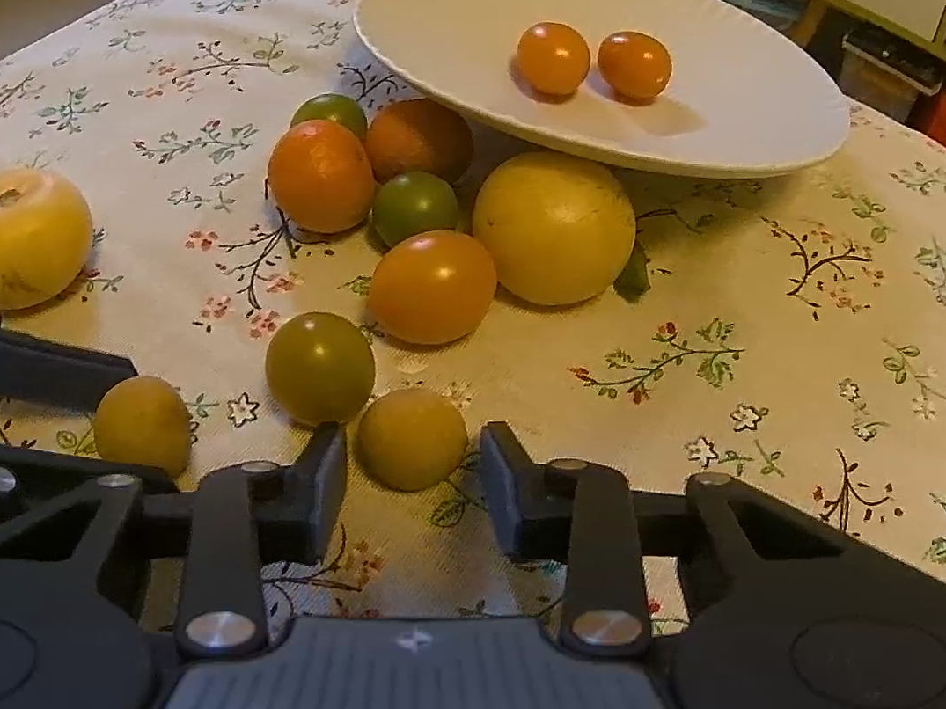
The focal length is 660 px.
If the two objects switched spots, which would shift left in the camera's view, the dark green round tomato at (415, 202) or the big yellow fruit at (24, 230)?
The dark green round tomato

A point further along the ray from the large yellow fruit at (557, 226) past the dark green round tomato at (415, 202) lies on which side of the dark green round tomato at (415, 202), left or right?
Left

